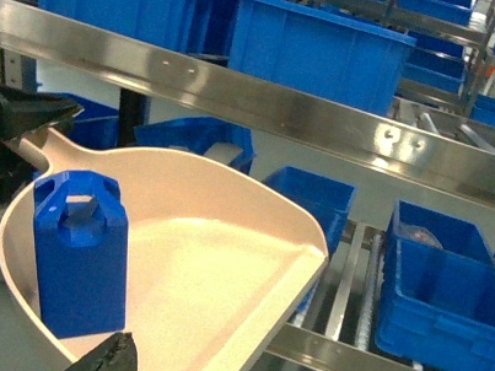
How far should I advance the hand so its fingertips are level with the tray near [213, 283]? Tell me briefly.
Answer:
0.212 m or so.
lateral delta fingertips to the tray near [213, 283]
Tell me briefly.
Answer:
About 0.069 m left.
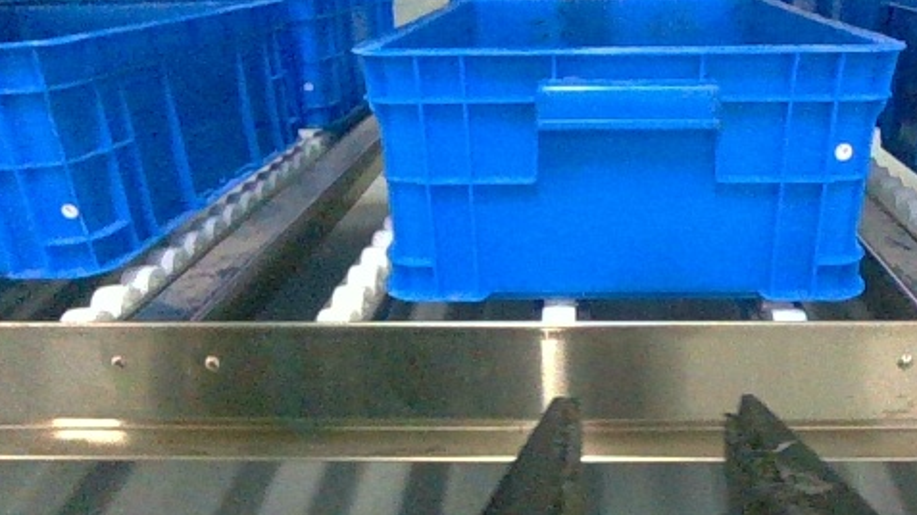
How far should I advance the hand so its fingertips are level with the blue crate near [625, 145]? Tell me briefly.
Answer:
0.364 m or so.
